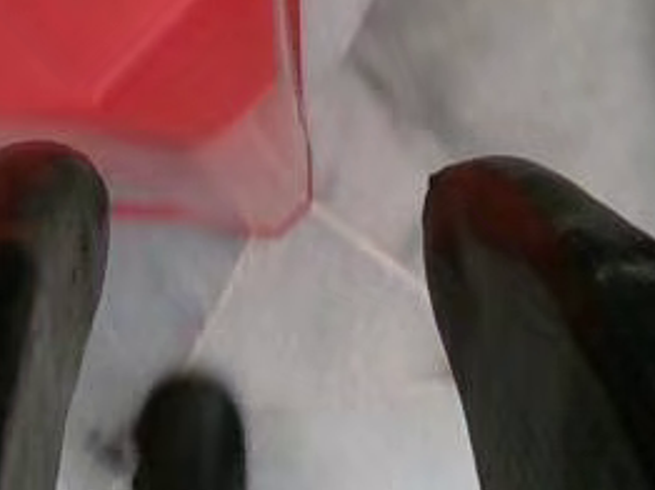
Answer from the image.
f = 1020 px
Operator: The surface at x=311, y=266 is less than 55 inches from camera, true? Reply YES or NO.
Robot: YES
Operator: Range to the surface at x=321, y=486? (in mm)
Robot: 677 millimetres
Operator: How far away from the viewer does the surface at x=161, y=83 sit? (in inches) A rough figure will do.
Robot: 9 inches
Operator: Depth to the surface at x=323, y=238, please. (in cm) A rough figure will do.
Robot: 67 centimetres
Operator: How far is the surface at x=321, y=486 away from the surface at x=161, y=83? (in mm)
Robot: 493 millimetres
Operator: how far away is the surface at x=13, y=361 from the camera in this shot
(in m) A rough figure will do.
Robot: 0.07 metres
